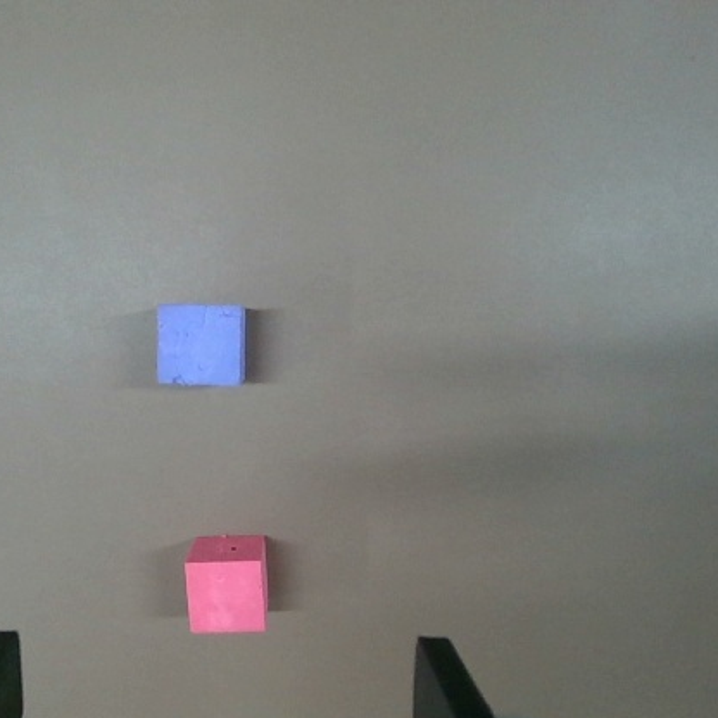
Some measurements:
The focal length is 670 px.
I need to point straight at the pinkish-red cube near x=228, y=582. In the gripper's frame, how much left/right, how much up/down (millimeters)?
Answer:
Go 15 mm left and 94 mm down.
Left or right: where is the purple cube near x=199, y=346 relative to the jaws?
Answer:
Left, judging by the image.
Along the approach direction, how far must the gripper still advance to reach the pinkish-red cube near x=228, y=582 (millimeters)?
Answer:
349 mm in the pointing direction.
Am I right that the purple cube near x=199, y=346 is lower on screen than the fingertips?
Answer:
No.
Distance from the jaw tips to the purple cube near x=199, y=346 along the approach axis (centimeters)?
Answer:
Around 33.6 cm forward.
